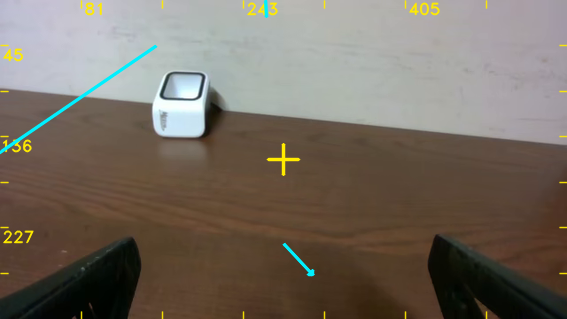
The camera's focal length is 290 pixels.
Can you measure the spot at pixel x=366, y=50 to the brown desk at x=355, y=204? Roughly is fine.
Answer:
The real-world distance between the spot at pixel x=366, y=50 and the brown desk at x=355, y=204 is approximately 300mm.
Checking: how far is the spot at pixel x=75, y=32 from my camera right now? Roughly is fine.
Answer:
Judging by eye, the spot at pixel x=75, y=32 is 575mm from the camera.
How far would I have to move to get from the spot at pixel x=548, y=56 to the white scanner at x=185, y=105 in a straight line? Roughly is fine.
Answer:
Measured point to point, the spot at pixel x=548, y=56 and the white scanner at x=185, y=105 are 622mm apart.
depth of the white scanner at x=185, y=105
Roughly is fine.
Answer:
The white scanner at x=185, y=105 lies at roughly 473mm from the camera.
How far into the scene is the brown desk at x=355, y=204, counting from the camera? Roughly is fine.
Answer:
The range from the camera to the brown desk at x=355, y=204 is 372mm.
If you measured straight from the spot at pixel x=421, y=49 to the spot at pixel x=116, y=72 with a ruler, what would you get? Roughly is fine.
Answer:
The straight-line distance between the spot at pixel x=421, y=49 and the spot at pixel x=116, y=72 is 608mm.
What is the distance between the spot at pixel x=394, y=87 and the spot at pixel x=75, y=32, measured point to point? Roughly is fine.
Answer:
Measured point to point, the spot at pixel x=394, y=87 and the spot at pixel x=75, y=32 are 643mm apart.
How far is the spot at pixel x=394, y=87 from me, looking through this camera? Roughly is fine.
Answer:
Along the camera's viewing axis, the spot at pixel x=394, y=87 is 546mm out.
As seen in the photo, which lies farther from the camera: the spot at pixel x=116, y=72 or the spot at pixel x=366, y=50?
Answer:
Comparing the spot at pixel x=116, y=72 with the spot at pixel x=366, y=50, the object at greater depth is the spot at pixel x=116, y=72.
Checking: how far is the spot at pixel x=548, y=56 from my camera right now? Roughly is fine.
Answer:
The z-distance from the camera to the spot at pixel x=548, y=56 is 488mm.
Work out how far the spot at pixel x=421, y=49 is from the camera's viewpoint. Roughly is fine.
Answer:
Measured from the camera, the spot at pixel x=421, y=49 is 508mm away.
